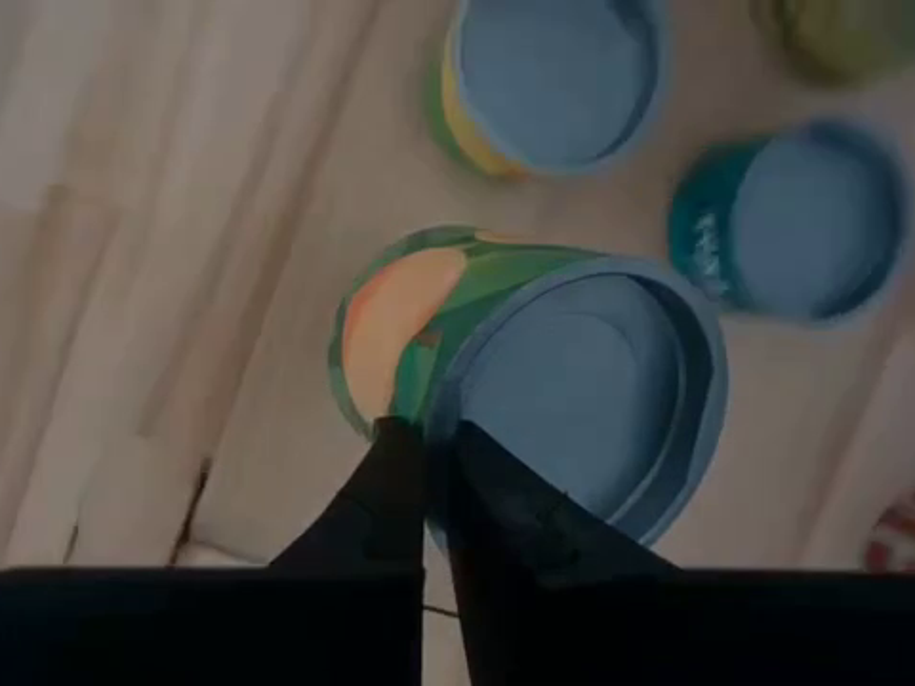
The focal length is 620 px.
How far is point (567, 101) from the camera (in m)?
0.180
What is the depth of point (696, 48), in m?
0.251
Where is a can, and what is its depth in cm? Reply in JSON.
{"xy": [792, 212], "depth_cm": 20.1}
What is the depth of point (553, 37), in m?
0.176
